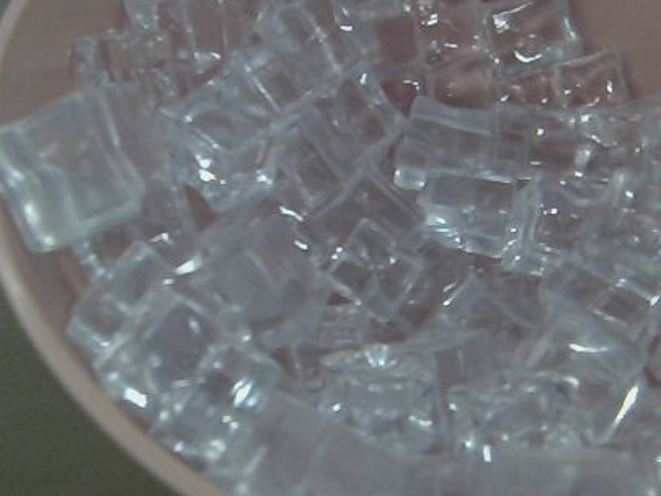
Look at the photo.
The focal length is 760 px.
In this image, the depth of point (266, 93) is roughly 20.0 cm.
The camera sees point (306, 2) at a depth of 21.1 cm.
Point (237, 411) lies at roughly 13.1 cm from the camera.
